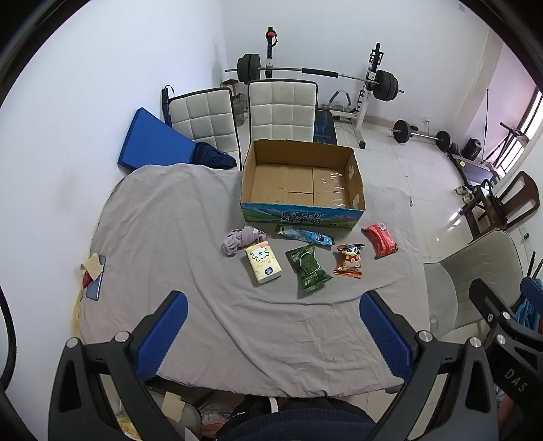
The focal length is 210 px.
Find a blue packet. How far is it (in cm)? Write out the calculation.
Location: (305, 235)
Edge pixels: (278, 230), (333, 242)
Apparent size = √((333 − 278)² + (242 − 230)²) = 56 px
Real size ≈ 15.6 cm
Distance = focal length × real size ÷ apparent size = 210 × 15.6 ÷ 56 = 58.5 cm
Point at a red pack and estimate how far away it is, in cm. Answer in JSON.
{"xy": [379, 239], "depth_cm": 55.0}
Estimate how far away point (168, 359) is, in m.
0.403
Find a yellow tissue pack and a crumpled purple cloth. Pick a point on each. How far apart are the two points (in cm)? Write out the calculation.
Yellow tissue pack: pixel (264, 262), depth ≈ 50.7 cm
Crumpled purple cloth: pixel (239, 239), depth ≈ 54.3 cm
Difference across the image ≈ 8.5 cm
Depth difference = 54.3 − 50.7 = 3.6 cm
Straight-line distance = √(difference across the image² + depth difference²) = √(8.5² + 3.6²) = 9.2 cm
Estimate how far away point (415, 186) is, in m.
1.627
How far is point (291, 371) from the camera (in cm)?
40.8
